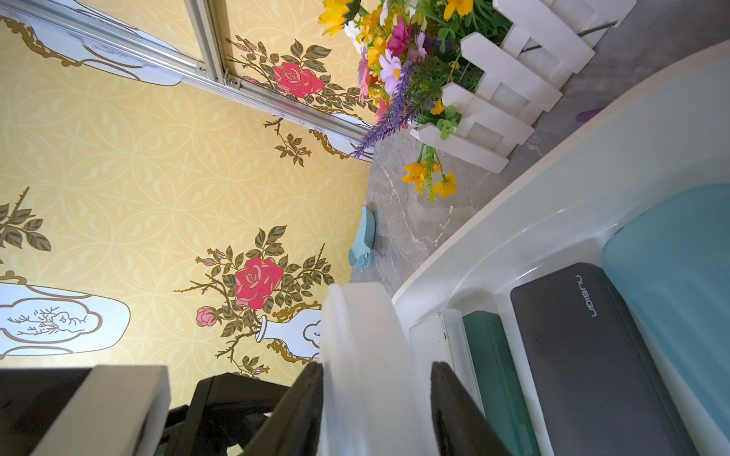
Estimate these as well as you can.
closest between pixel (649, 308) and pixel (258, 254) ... pixel (649, 308)
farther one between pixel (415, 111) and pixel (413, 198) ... pixel (413, 198)
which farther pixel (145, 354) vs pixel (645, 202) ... pixel (145, 354)
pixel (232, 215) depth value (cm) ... 66.2
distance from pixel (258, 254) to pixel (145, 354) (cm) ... 31.7
